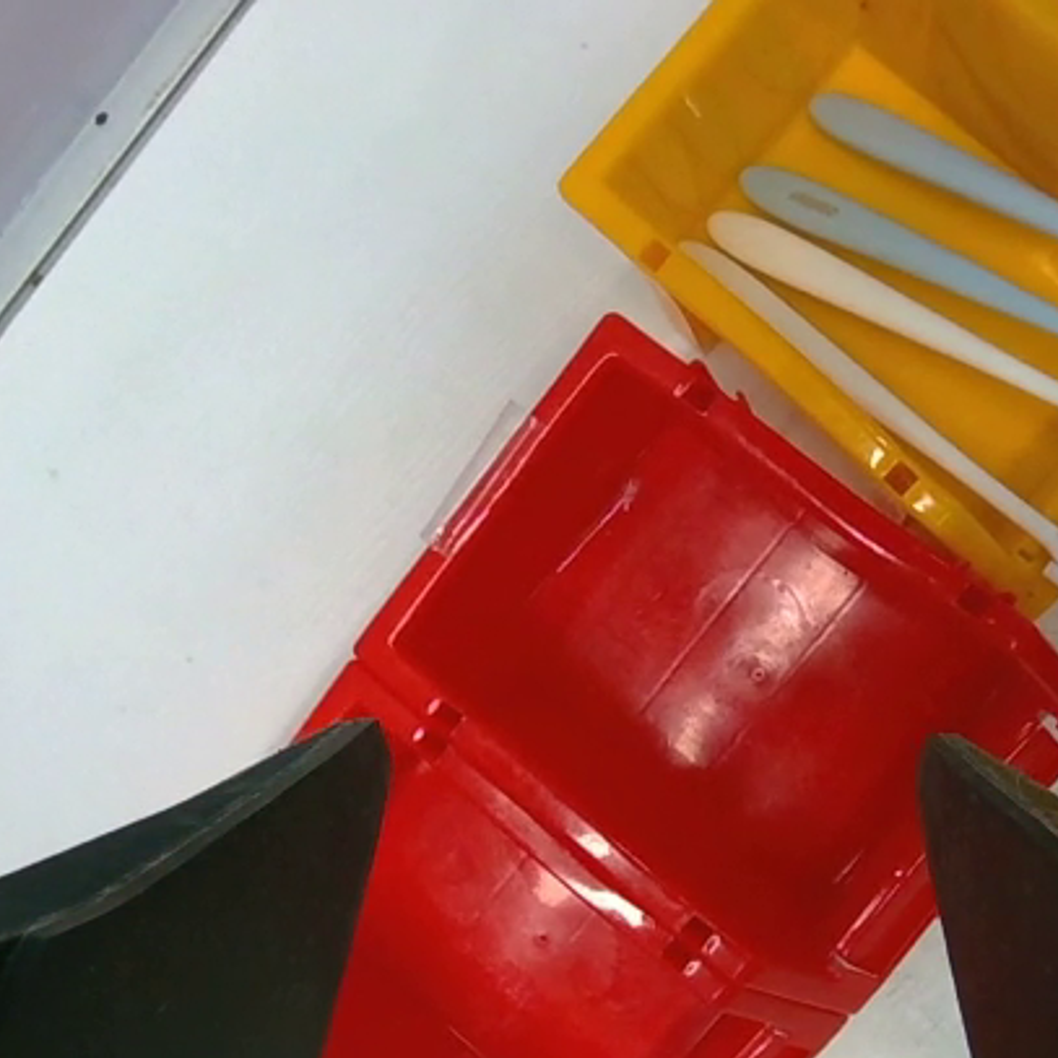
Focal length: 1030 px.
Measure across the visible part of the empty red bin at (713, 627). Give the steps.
Physical size ≈ 18.2 cm
Edges: (330, 684), (815, 1056)
Apparent size = √((815 − 330)² + (1056 − 684)²) = 611 px
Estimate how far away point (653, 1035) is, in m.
0.354
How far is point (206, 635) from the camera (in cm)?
38.5
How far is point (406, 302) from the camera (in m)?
0.369
